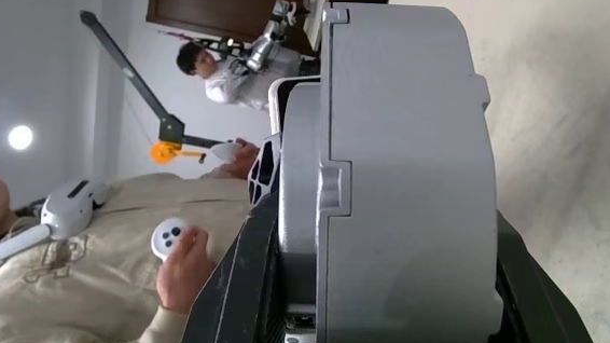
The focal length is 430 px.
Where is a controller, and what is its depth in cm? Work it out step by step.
Location: (166, 234)
Opposite edges: (154, 254), (178, 218)
Size in pixels = √((178 − 154)² + (254 − 218)²) = 43 px
Real size ≈ 5.3 cm
Distance = focal length × real size ÷ size in pixels = 430 × 5.3 ÷ 43 = 53.0 cm
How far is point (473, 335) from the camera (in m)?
0.062
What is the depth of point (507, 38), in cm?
30.7
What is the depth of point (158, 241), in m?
0.534
